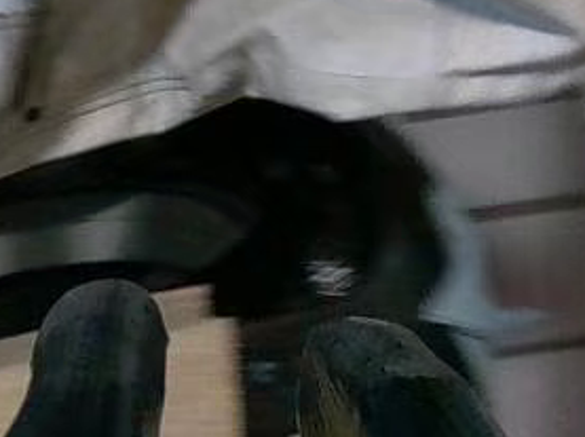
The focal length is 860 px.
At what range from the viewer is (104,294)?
0.095 metres

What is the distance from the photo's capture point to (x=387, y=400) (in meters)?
0.076

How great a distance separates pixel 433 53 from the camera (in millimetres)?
322

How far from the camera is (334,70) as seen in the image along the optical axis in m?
0.348

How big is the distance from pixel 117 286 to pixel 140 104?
11.92 inches

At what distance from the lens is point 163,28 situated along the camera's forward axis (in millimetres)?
372

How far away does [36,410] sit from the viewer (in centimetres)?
7.0

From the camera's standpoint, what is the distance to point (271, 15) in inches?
13.84

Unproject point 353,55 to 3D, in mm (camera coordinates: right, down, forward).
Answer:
(22, -62, 340)

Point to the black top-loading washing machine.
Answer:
(17, 254)

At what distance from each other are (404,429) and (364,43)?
0.908 feet

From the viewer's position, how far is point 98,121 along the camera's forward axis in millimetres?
387

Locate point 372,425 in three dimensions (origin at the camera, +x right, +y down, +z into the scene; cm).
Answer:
(0.7, 1.8, 7.4)
